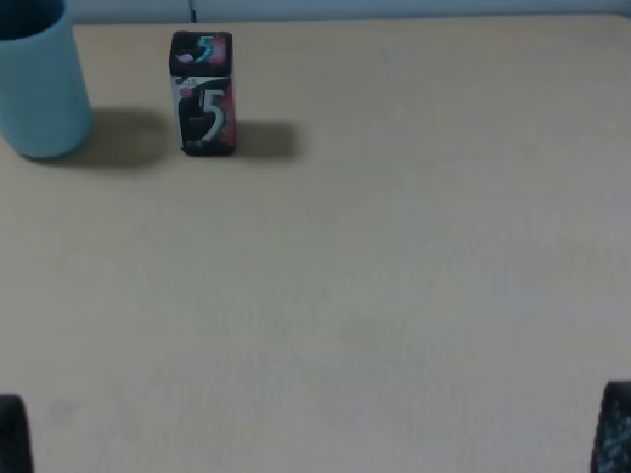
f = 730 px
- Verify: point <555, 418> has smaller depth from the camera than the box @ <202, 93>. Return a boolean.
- true
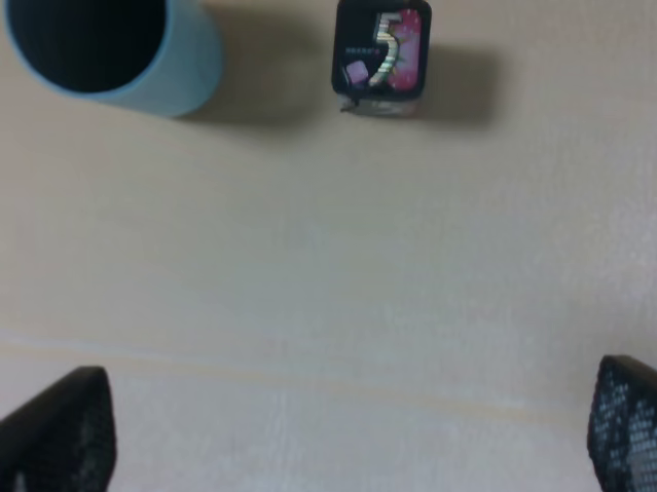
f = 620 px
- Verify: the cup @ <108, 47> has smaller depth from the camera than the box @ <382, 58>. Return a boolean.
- false
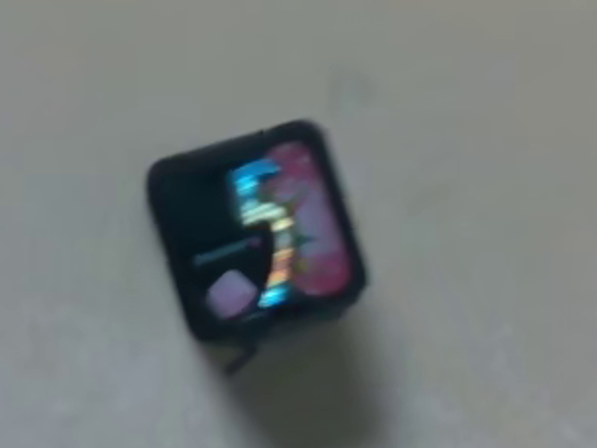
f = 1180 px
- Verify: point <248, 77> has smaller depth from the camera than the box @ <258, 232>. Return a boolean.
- false
